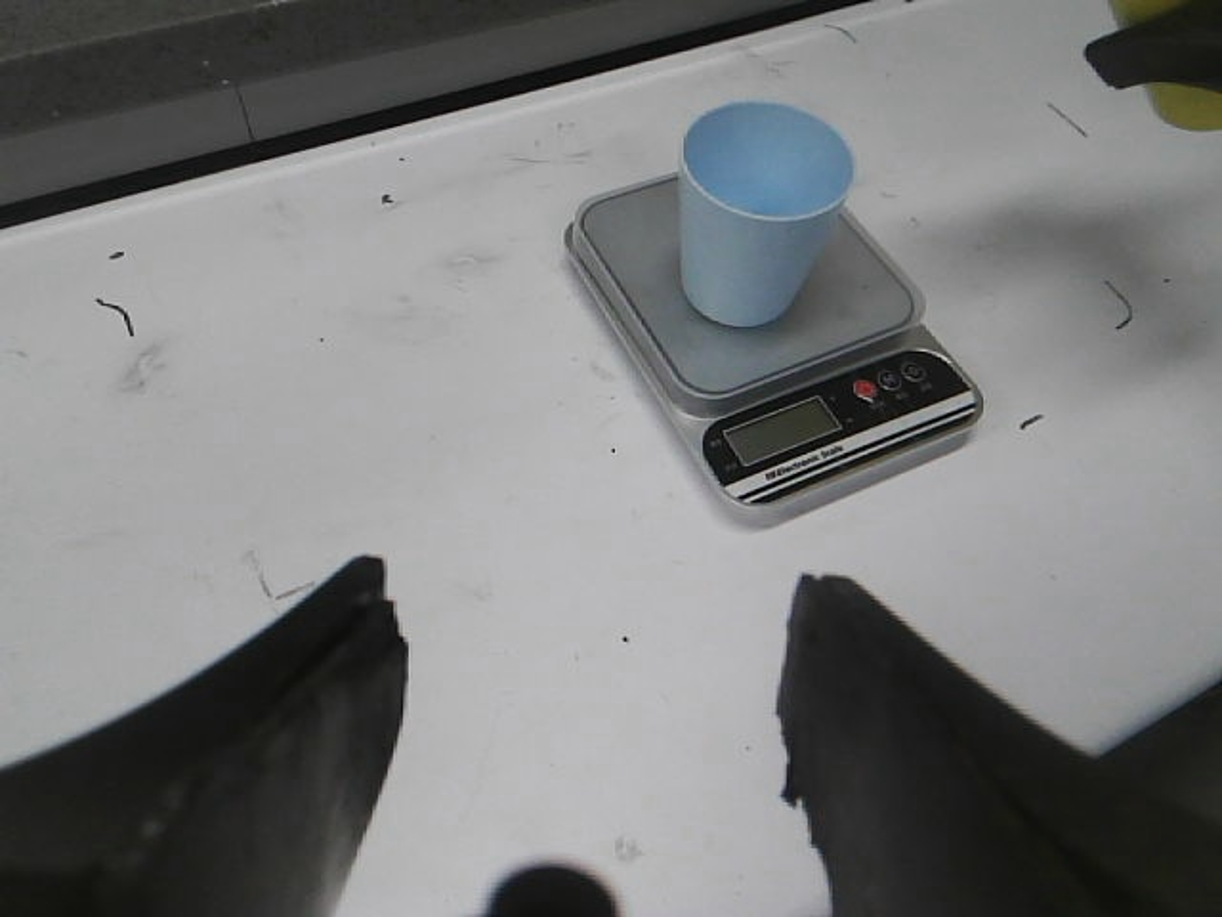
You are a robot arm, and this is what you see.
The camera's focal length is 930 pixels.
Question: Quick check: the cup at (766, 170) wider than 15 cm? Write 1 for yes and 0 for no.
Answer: 0

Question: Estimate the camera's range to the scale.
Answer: 44.7 cm

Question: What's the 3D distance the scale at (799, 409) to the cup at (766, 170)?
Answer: 11.4 cm

